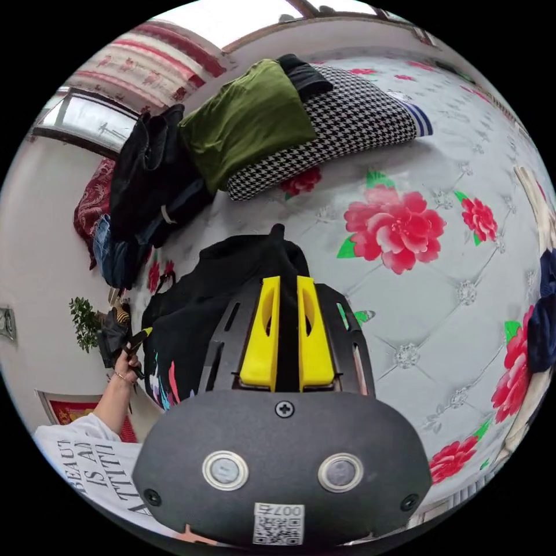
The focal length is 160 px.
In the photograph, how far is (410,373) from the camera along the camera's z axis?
0.158m

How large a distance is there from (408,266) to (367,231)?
0.080 meters

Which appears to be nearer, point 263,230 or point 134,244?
point 263,230

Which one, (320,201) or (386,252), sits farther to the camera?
(320,201)

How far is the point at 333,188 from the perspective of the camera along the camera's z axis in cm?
26.0

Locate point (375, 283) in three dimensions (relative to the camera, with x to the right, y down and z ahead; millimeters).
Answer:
(140, 1, 208)

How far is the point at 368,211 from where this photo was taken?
22.5cm

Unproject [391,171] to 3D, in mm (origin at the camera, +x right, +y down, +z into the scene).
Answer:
(207, -202, 208)

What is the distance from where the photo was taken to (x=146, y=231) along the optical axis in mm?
472

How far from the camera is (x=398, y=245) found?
0.646 ft

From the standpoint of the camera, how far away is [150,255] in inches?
26.99

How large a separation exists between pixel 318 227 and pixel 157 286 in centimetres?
64.6

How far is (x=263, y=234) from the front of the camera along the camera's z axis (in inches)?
12.57

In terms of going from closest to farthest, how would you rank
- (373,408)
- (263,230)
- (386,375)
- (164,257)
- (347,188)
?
(373,408) → (386,375) → (347,188) → (263,230) → (164,257)

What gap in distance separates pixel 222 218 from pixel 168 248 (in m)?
0.331

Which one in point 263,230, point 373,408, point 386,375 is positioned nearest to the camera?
point 373,408

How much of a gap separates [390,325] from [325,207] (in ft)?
0.715

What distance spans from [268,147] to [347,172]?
6.04 inches

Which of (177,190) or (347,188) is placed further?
(177,190)

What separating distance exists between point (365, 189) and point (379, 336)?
0.785 feet

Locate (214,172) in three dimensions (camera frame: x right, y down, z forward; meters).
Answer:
(-0.137, -0.242, 0.293)

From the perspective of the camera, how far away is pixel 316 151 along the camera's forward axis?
8.74 inches

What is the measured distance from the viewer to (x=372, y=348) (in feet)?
0.635
